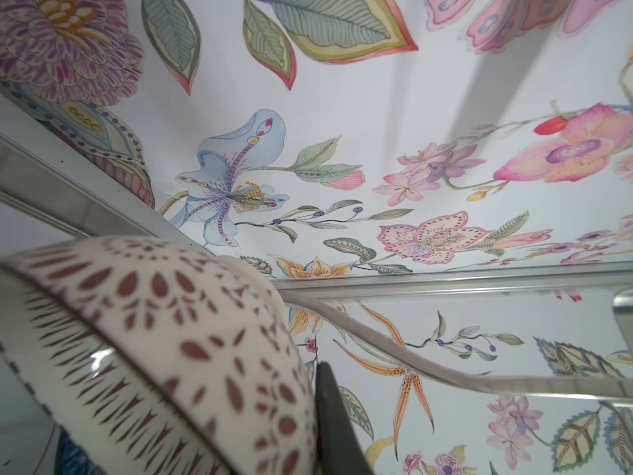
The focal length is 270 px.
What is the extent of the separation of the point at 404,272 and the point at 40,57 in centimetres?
51.8

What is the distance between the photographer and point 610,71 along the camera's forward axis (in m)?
0.179

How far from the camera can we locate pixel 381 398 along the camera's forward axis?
1.565ft

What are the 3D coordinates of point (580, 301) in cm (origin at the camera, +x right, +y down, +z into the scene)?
(45.7, 10.2, 49.9)

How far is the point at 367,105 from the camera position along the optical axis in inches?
7.55

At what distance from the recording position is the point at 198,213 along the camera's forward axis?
300mm

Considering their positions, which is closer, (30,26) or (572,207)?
(30,26)

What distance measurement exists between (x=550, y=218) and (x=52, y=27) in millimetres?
492

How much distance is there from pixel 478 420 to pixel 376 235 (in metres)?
0.334

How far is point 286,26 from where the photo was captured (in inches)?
5.53

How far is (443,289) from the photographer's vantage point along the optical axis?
1.676 feet

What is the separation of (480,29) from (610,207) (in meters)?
0.321

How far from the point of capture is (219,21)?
135 mm

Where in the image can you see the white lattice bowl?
(175,337)

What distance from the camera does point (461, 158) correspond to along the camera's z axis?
0.248 m

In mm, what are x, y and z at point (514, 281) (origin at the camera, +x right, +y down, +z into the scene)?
(353, 72, 503)

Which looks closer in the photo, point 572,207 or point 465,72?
point 465,72

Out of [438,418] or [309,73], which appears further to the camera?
[438,418]
